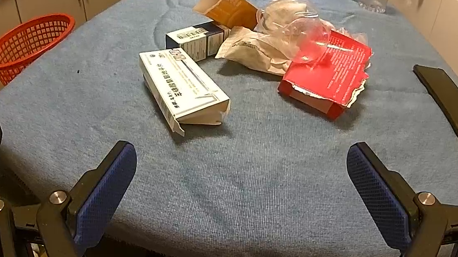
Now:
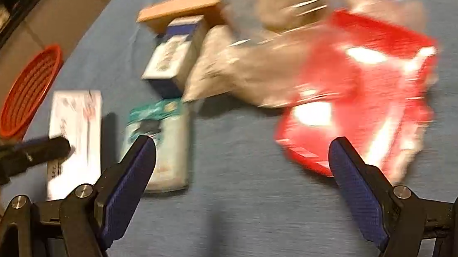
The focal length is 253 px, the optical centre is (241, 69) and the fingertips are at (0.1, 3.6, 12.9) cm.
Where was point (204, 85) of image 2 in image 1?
[233, 49]
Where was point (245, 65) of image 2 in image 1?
[263, 43]
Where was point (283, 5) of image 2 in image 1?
[286, 20]
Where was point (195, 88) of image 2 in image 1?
[227, 50]
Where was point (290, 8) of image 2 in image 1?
[292, 22]
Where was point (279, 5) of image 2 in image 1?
[283, 20]
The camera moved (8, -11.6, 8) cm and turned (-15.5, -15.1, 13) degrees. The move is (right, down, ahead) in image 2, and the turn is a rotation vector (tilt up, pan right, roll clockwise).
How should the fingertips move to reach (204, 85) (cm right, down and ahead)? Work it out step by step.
Match in image 1: (233, 49)
Lens distortion: small
Corrected for the turn = (233, 49) rotated by (15.5, 15.1, -13) degrees = (289, -30)
Parallax in y = -30 - 85 = -115 px
Pixels from centre = -30 - 69 = -99 px
Depth = (focal length * move down - pixels from centre * move ahead) / parallax = (253 * (-11.6) - (-99) * 8) / (-115) = (-2934.8 - (-792)) / (-115) = -2142.8 / (-115) = 18.6 cm
Right of the camera = (x - centre x) * depth / focal length = (204 - 241) * 18.6 / 253 = -2.7 cm
Down from the camera = (y - centre y) * depth / focal length = (85 - 69) * 18.6 / 253 = 1.2 cm
From the fingertips = (right, down, depth) - fingertips = (-2.7, 1.2, 18.6) - (0.1, 3.6, 12.9) = (-2.8, -2.4, 5.7) cm
Between the fingers? no
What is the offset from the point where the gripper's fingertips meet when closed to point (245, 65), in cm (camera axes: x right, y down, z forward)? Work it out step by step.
Match in image 1: (263, 43)
Lens distortion: small
Corrected for the turn = (263, 43) rotated by (15.5, 15.1, -13) degrees = (322, -47)
Parallax in y = -47 - 65 = -112 px
Pixels from centre = -47 - 69 = -116 px
Depth = (focal length * move down - pixels from centre * move ahead) / parallax = (253 * (-11.6) - (-116) * 8) / (-112) = (-2934.8 - (-928)) / (-112) = -2006.8 / (-112) = 17.9 cm
Right of the camera = (x - centre x) * depth / focal length = (245 - 241) * 17.9 / 253 = 0.3 cm
Down from the camera = (y - centre y) * depth / focal length = (65 - 69) * 17.9 / 253 = -0.3 cm
From the fingertips = (right, down, depth) - fingertips = (0.3, -0.3, 17.9) - (0.1, 3.6, 12.9) = (0.2, -3.9, 5.0) cm
Between the fingers? no
